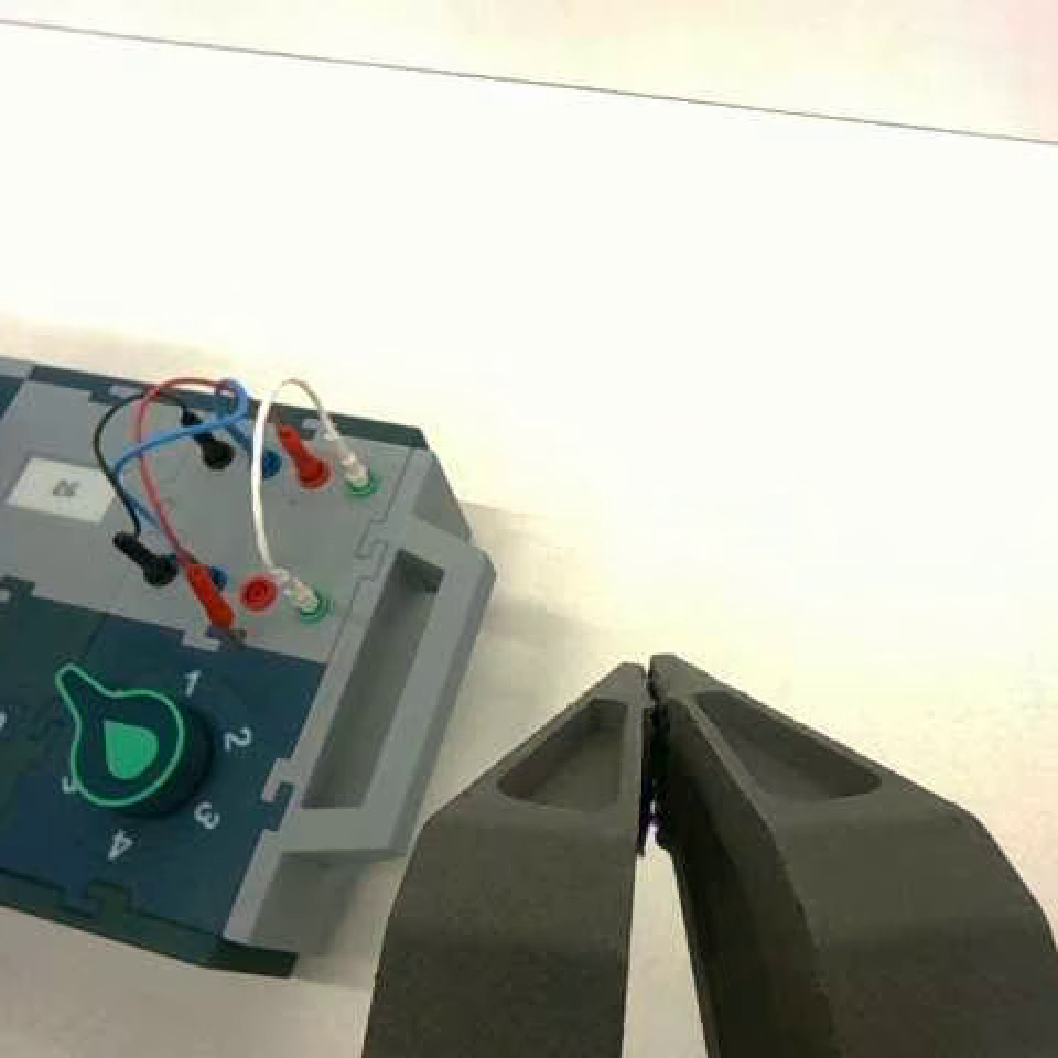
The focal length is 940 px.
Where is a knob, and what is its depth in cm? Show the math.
Position in the image: (142, 737)
Opposite edges: (104, 805), (143, 688)
Apparent size = sqrt((143 - 104)**2 + (805 - 688)**2) = 123 px
Actual size ~ 4.1 cm
Distance = focal length * actual size / apparent size = 940 * 4.1 / 123 = 31.3 cm
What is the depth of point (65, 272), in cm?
59.1
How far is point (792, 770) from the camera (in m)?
0.096
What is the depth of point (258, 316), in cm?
55.9
